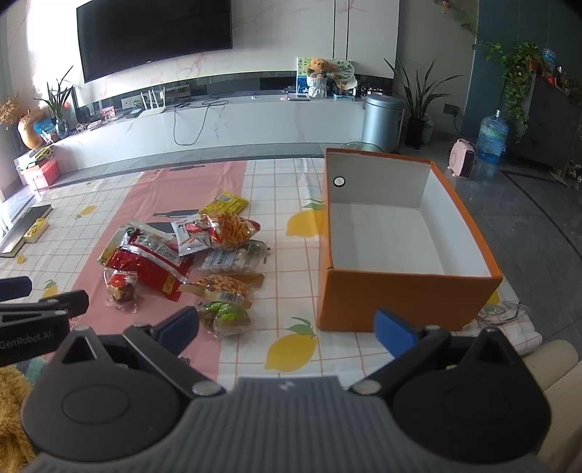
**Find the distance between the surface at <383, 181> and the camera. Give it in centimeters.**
50.9 cm.

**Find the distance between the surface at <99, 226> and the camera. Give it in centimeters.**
50.5 cm.

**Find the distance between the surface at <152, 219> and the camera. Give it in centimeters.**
51.6 cm.

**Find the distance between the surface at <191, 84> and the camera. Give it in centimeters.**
173.0 cm.

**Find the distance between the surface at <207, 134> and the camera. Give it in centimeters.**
174.9 cm.

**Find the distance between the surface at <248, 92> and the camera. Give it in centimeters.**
185.1 cm.

